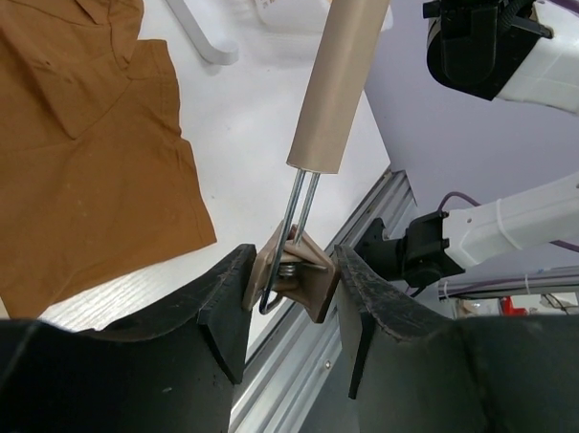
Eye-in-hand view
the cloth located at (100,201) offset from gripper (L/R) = 0.14 m to the left.
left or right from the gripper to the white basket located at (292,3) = Left.
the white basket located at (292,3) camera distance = 0.44 m.
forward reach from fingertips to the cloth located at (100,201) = 0.09 m.
